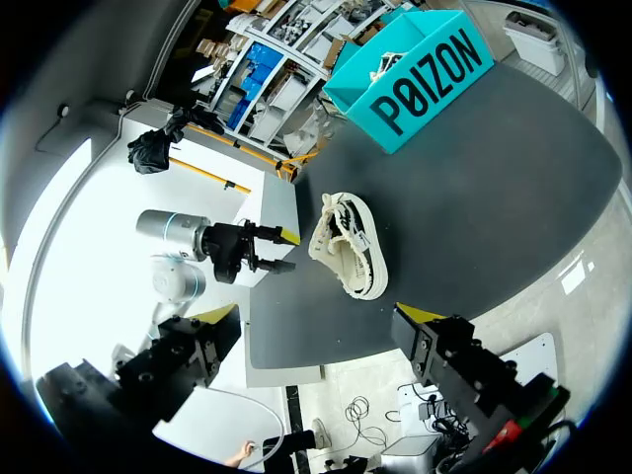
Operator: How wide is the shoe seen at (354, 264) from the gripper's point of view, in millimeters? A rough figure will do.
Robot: 127mm.
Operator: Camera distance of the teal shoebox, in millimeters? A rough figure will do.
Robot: 351mm.
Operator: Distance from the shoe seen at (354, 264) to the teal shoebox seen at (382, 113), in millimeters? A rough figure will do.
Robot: 308mm.
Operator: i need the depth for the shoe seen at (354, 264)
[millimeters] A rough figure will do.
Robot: 386mm.
